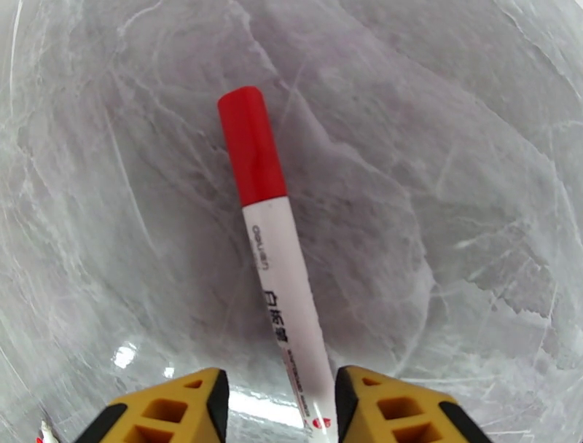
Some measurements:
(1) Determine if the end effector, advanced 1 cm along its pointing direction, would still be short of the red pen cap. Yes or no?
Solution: Yes.
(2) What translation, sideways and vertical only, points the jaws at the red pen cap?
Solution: 1.3 cm left, 6.5 cm up.
